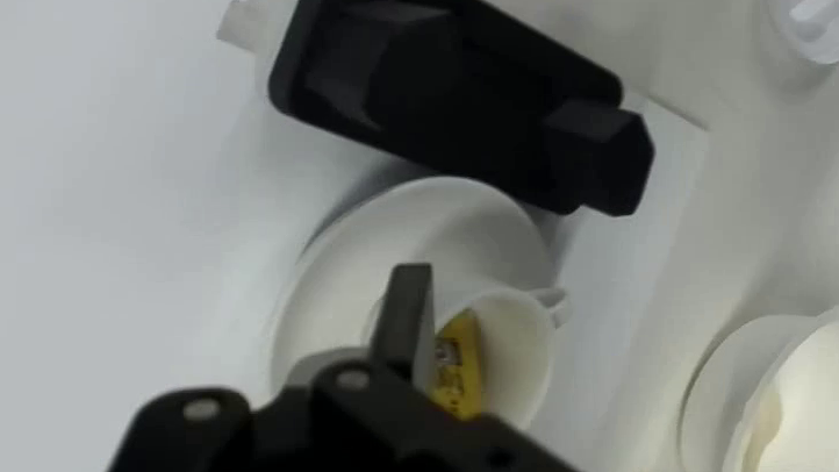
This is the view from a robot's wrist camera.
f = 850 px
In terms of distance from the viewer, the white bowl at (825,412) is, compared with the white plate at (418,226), farther.
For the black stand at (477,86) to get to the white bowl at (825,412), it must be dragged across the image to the right.
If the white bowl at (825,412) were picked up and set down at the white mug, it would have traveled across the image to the left.
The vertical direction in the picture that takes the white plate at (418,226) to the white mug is down.
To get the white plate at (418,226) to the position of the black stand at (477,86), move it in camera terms 0.021 metres to the right, 0.050 metres up and 0.002 metres back.
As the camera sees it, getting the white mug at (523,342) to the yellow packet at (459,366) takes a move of 0.022 metres to the left, 0.009 metres down and 0.001 metres forward.
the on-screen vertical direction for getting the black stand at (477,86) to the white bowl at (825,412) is down
